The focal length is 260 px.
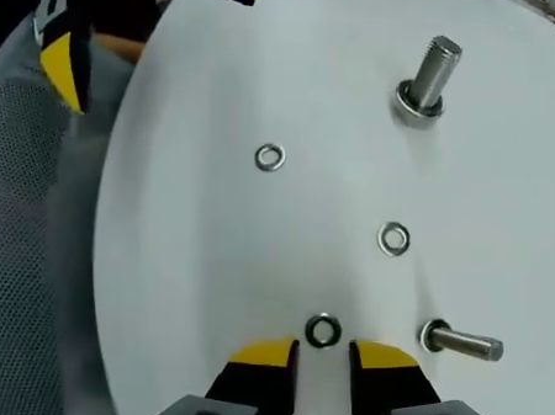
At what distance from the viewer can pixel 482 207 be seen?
5.12 inches

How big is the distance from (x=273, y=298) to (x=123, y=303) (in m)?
0.100

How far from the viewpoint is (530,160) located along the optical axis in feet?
0.443

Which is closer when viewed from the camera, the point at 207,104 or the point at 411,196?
the point at 411,196

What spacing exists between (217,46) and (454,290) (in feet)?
0.883

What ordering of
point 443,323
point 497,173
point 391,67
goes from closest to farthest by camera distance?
point 443,323
point 497,173
point 391,67

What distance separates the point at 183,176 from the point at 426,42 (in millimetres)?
246

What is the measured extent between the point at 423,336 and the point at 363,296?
0.042 m

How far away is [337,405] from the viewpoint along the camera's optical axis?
106 millimetres

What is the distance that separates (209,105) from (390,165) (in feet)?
0.440

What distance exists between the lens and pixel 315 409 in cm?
10.7

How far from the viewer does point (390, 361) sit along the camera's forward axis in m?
0.075

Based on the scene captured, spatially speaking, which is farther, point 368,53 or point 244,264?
point 368,53

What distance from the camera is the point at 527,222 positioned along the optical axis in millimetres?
121

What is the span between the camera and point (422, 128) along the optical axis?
15.3cm

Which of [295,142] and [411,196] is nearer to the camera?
[411,196]

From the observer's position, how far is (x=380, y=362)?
76mm

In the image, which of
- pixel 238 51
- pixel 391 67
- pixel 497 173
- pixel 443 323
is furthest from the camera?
pixel 238 51

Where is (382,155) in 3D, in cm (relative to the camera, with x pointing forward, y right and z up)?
(15.0, 6.4, 3.3)

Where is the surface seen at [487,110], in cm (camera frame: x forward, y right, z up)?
(15.4, 16.9, 8.7)

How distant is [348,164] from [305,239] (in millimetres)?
52

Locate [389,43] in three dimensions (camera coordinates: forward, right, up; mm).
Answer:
(187, 94, 151)

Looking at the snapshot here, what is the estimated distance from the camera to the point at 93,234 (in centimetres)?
16.3
